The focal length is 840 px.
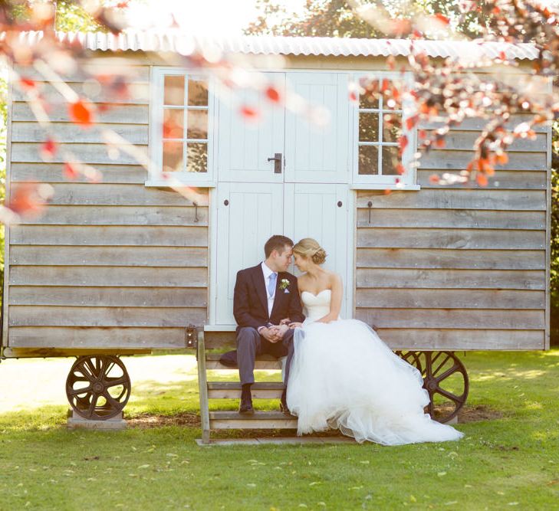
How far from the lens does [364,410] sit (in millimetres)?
7230

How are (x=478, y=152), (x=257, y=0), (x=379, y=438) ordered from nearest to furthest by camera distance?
(x=478, y=152) < (x=379, y=438) < (x=257, y=0)

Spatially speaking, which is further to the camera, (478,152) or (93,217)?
(93,217)

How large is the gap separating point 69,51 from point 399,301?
6.04m

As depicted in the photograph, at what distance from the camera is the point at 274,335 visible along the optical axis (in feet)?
25.2

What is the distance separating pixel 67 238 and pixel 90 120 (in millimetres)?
5660

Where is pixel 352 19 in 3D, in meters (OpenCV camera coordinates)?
(1.87, -6.05, 21.56)

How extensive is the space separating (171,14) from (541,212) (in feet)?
20.5

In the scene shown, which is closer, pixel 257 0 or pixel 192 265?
pixel 192 265

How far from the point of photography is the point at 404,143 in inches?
215

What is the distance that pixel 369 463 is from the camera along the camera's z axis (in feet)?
20.9

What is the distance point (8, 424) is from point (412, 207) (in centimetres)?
489

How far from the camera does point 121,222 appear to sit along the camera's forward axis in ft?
26.3

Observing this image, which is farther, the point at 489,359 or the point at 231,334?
the point at 489,359

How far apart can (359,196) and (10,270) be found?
340 centimetres

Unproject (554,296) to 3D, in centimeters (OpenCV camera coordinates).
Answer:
(579, 87, 1769)

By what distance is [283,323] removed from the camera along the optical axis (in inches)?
312

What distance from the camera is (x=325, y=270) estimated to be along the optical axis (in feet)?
26.5

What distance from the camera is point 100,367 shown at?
8750 mm

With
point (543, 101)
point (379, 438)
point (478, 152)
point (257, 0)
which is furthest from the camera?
point (257, 0)

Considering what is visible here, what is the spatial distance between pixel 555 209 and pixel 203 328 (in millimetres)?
10683

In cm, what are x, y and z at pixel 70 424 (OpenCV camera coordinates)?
(-213, 172, 856)

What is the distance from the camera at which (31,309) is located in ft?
26.0
